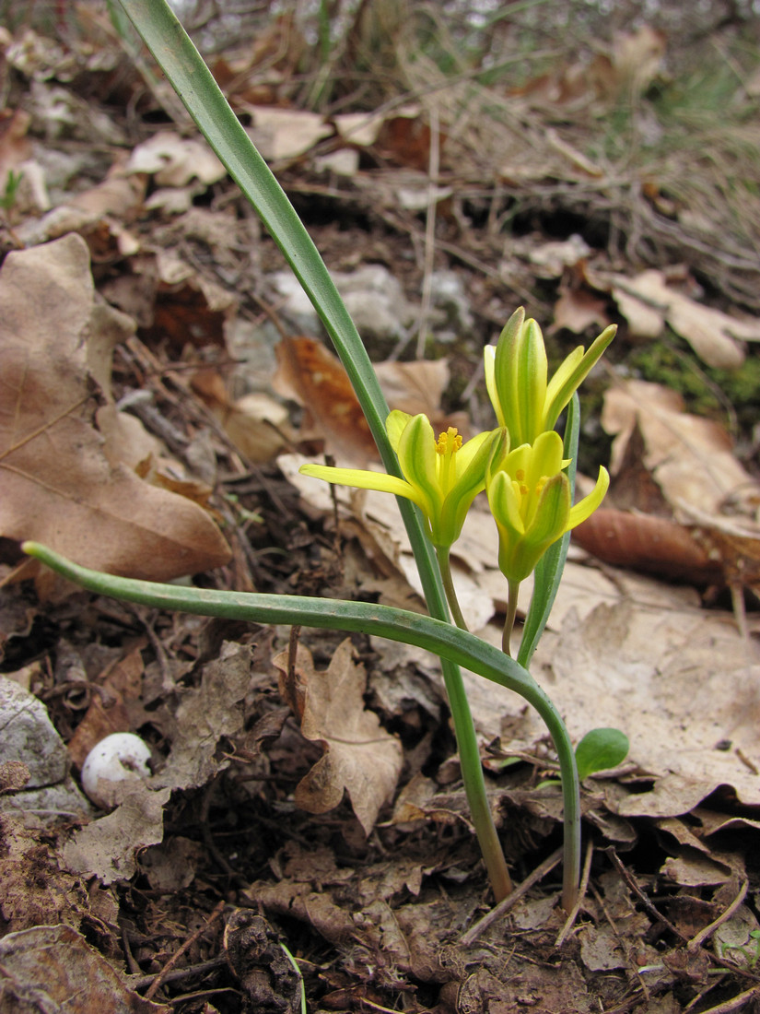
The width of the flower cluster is 5 centimetres.
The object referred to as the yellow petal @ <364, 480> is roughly 2 centimetres long.
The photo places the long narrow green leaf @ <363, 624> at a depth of 14 centimetres.
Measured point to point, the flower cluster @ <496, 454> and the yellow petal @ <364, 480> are 2 centimetres apart.
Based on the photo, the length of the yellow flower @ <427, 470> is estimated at 3 centimetres.
